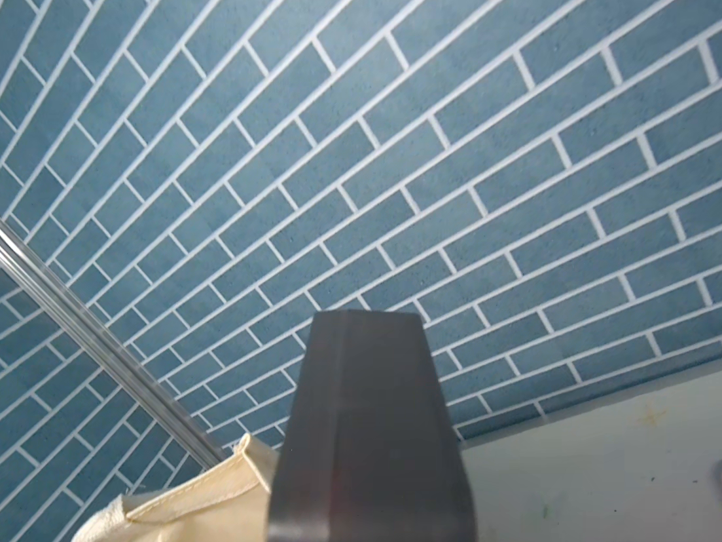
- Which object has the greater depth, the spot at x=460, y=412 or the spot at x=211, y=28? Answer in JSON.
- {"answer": "spot at x=460, y=412"}
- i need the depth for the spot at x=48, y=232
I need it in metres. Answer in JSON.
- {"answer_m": 0.665}
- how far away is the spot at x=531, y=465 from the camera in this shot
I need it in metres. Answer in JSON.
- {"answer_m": 0.530}
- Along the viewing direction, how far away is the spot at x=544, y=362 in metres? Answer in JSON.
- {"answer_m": 0.570}
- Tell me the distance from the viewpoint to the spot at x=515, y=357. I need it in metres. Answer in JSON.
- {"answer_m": 0.578}
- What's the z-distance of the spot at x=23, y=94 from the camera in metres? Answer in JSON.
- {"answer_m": 0.569}
